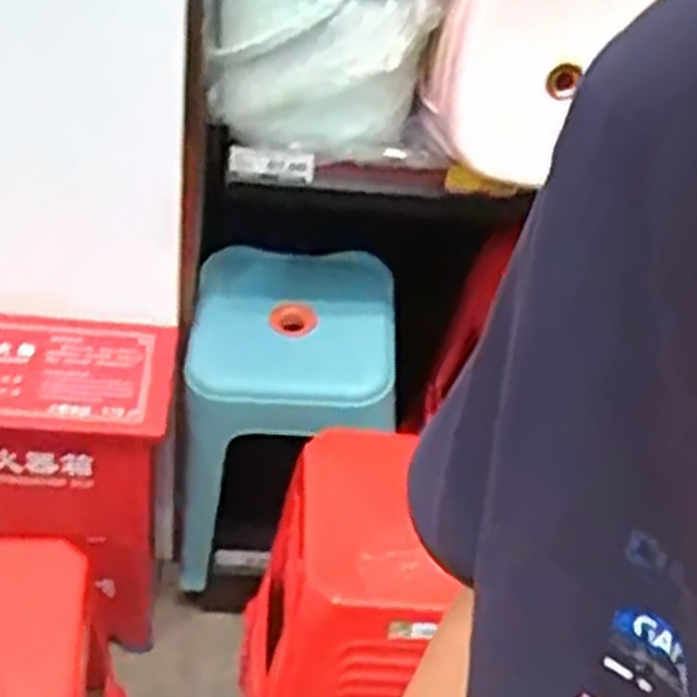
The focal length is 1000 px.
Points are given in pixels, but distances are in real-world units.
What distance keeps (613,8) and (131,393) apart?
804 mm

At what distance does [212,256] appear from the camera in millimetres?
1543

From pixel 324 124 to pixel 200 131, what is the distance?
263 millimetres

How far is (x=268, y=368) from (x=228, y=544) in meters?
0.374

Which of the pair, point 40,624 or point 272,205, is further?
point 272,205

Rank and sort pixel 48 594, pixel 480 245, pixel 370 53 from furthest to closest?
pixel 480 245
pixel 48 594
pixel 370 53

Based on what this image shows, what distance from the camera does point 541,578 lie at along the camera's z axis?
1.223 ft

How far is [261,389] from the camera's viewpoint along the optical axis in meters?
1.478

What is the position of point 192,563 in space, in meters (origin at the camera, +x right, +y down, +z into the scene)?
(-0.265, 0.364, 1.666)

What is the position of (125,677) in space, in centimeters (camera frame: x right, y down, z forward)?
(-37.8, 55.9, 165.6)

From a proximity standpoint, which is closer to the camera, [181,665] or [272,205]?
[272,205]

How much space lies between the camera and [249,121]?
4.124 feet

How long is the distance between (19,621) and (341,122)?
2.486 feet

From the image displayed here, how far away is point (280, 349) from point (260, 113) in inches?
15.43

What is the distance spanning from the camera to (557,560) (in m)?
0.367

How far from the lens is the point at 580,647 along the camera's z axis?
14.33 inches

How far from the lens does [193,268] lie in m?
1.561

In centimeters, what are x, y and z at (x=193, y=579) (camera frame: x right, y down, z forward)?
(-26.5, 39.5, 167.8)

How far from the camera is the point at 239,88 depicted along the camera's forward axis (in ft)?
4.105

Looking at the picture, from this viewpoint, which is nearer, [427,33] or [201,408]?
[427,33]

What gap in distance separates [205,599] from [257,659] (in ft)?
0.997

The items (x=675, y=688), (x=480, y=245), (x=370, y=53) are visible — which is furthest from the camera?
(x=480, y=245)

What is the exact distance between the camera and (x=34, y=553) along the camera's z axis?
1298mm
